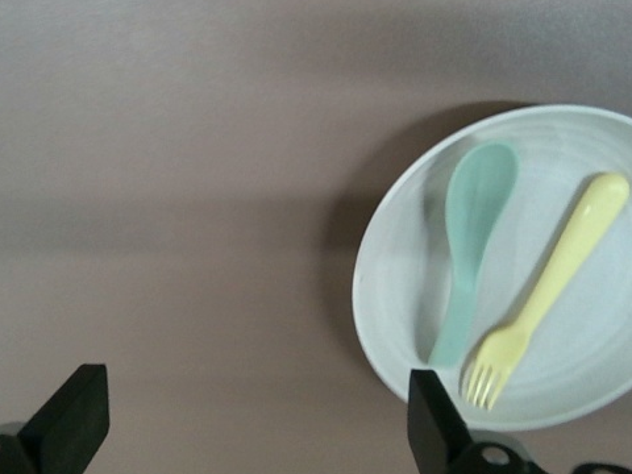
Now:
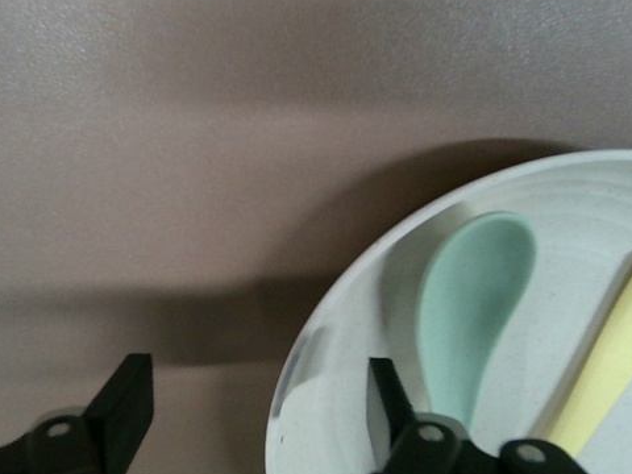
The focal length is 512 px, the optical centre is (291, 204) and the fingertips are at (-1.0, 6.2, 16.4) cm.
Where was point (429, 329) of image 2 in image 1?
[453, 215]
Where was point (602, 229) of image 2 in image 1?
[565, 159]
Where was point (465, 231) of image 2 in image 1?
[472, 154]
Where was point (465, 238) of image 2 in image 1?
[473, 156]
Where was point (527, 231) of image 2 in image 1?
[513, 155]
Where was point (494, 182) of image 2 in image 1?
[493, 122]
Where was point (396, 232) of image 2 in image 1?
[429, 153]
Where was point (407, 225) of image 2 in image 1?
[436, 149]
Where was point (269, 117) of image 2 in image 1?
[353, 88]
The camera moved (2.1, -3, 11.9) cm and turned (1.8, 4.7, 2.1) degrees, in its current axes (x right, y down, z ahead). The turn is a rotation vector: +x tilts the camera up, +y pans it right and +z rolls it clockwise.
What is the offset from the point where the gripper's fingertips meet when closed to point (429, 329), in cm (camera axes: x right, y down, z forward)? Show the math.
Same point in image 1: (453, 215)
Lens distortion: small
Corrected for the turn = (453, 215) rotated by (-1.8, -4.7, -2.1) degrees = (409, 226)
Disparity in y = 226 - 329 = -103 px
Pixels from centre = 226 - 204 = 22 px
Depth = (focal length * move down - pixels from centre * move ahead) / disparity = (512 * (-3) - 22 * 11.9) / (-103) = (-1536 - 261.8) / (-103) = -1797.8 / (-103) = 17.5 cm
Right of the camera = (x - centre x) * depth / focal length = (429 - 291) * 17.5 / 512 = 4.7 cm
Down from the camera = (y - centre y) * depth / focal length = (329 - 204) * 17.5 / 512 = 4.3 cm
Offset = (right, down, depth) - fingertips = (4.7, 4.3, 17.5) - (-1.0, 6.2, 16.4) = (5.7, -1.9, 1.1) cm
Would closing now pinch that exact spot? no
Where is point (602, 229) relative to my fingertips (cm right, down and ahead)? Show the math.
Same point in image 1: (565, 159)
Lens distortion: small
Corrected for the turn = (565, 159) rotated by (-1.8, -4.7, -2.1) degrees = (511, 168)
Disparity in x = 511 - 602 = -91 px
Pixels from centre = 511 - 291 = 220 px
Depth = (focal length * move right - pixels from centre * move ahead) / disparity = (512 * 2.1 - 220 * 11.9) / (-91) = (1075.2 - 2618) / (-91) = -1542.8 / (-91) = 17.0 cm
Right of the camera = (x - centre x) * depth / focal length = (602 - 291) * 17.0 / 512 = 10.3 cm
Down from the camera = (y - centre y) * depth / focal length = (229 - 204) * 17.0 / 512 = 0.8 cm
Offset = (right, down, depth) - fingertips = (10.3, 0.8, 17.0) - (-1.0, 6.2, 16.4) = (11.3, -5.4, 0.6) cm
Would closing now pinch that exact spot? no
